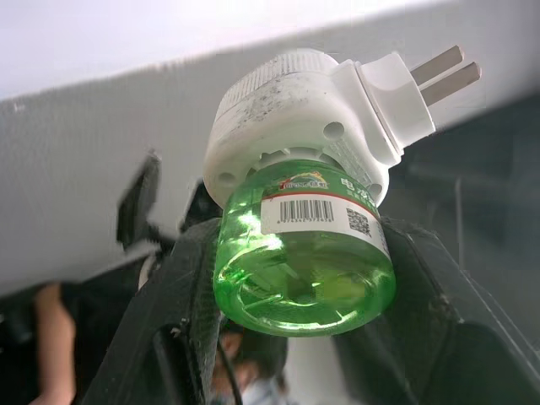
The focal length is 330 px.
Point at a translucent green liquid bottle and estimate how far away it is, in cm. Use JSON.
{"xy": [305, 265], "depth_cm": 7.0}
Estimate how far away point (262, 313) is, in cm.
8.0
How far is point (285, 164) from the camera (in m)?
0.083
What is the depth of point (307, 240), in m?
0.067
